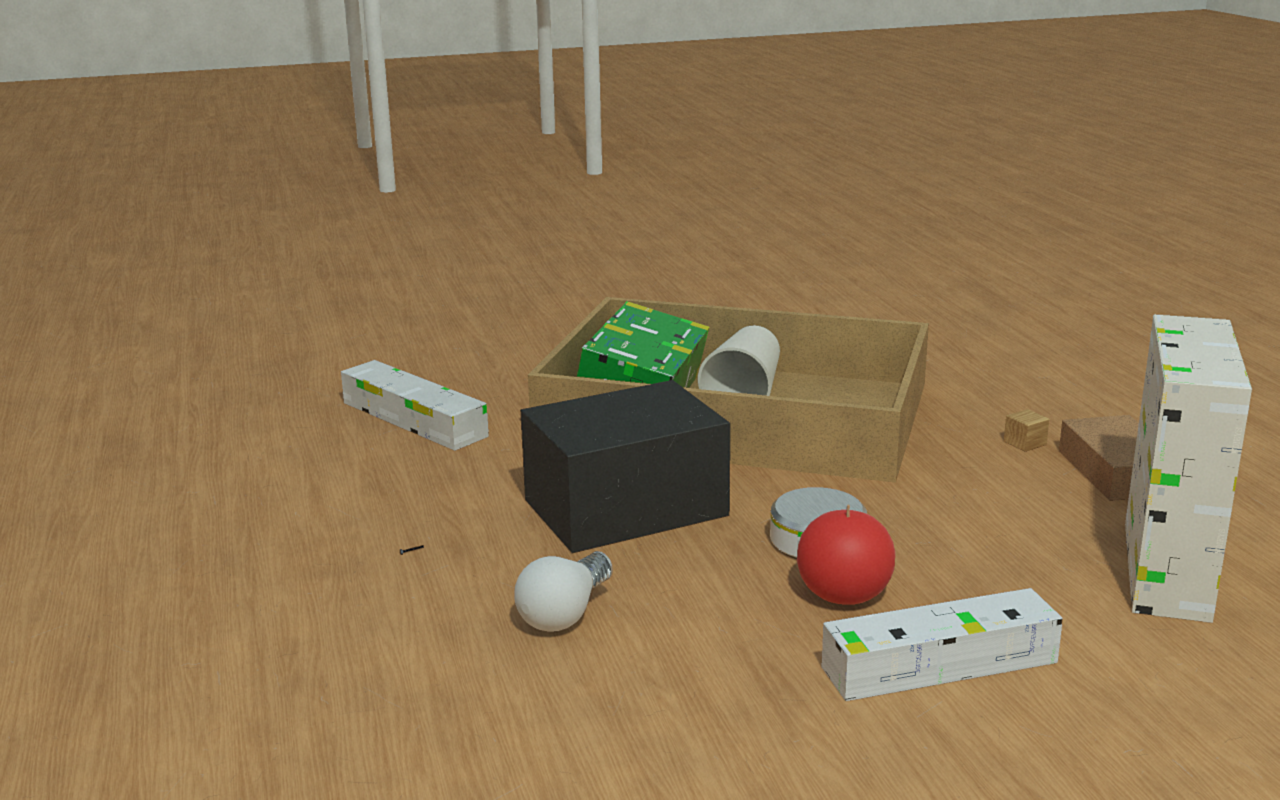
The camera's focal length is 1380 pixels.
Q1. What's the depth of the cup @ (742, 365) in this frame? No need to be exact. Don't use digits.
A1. One hundred fifty-eight centimetres.

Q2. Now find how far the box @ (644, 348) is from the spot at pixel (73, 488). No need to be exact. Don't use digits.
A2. Fifty-nine centimetres.

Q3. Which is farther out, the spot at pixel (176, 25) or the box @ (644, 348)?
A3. The spot at pixel (176, 25).

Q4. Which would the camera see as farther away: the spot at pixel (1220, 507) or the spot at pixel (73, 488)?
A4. The spot at pixel (73, 488).

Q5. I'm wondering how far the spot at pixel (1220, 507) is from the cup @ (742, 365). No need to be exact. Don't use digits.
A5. Sixty-two centimetres.

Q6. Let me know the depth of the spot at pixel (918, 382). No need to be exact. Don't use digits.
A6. One hundred forty-nine centimetres.

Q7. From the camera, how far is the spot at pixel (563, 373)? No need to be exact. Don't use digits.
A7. One hundred fifty-one centimetres.

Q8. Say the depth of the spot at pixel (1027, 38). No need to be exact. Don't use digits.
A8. Three hundred ninety-nine centimetres.

